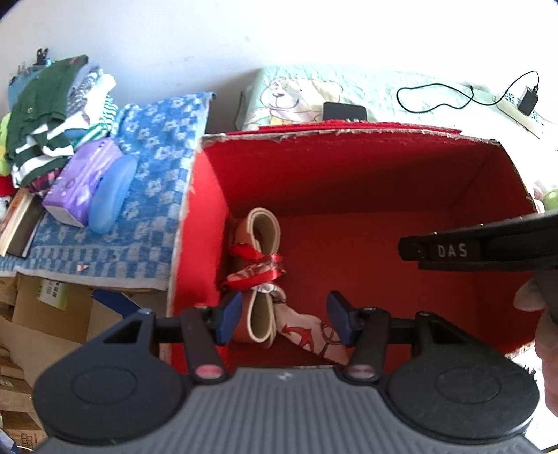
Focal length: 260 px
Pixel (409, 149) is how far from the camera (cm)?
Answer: 20.5 centimeters
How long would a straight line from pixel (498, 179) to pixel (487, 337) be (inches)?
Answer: 6.7 inches
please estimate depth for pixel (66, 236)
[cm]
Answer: 32.7 centimeters
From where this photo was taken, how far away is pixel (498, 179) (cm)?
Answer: 19.4 centimeters
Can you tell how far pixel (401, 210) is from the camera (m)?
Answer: 0.294 meters
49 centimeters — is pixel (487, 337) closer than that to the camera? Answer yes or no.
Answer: yes
